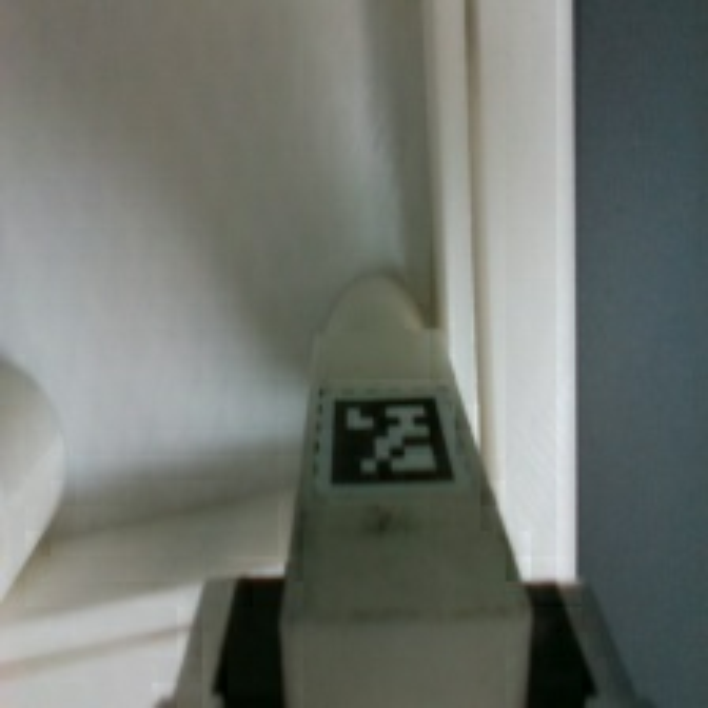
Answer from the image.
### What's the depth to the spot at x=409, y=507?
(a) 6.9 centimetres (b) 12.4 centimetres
(a) 6.9 centimetres

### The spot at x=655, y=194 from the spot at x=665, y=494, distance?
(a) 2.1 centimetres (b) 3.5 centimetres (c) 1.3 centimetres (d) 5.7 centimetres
(d) 5.7 centimetres

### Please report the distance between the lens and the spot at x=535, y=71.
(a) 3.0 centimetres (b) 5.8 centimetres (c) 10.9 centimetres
(c) 10.9 centimetres

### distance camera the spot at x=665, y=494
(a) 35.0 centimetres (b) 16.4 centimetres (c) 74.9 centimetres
(b) 16.4 centimetres

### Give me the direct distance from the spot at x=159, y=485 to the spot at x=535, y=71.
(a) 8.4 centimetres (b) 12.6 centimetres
(b) 12.6 centimetres

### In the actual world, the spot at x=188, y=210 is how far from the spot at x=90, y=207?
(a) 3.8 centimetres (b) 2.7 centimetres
(b) 2.7 centimetres

